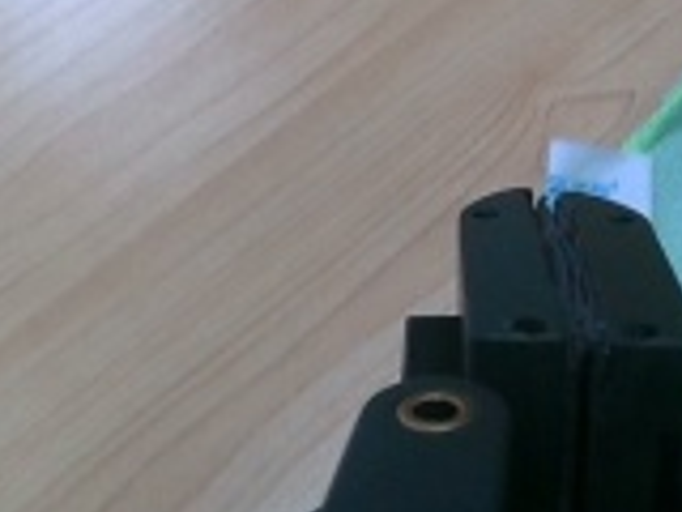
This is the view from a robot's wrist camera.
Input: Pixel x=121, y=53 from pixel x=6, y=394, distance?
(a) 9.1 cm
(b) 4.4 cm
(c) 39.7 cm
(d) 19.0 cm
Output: (a)
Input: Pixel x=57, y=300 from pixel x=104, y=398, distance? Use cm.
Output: 2.7 cm
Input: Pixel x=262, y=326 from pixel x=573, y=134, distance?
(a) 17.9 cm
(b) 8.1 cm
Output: (b)
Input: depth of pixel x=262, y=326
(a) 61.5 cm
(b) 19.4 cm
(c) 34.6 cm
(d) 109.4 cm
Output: (b)
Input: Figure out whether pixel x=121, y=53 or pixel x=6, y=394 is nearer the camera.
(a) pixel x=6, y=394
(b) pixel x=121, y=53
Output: (a)
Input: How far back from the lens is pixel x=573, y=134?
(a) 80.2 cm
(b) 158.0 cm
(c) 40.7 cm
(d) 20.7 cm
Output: (d)
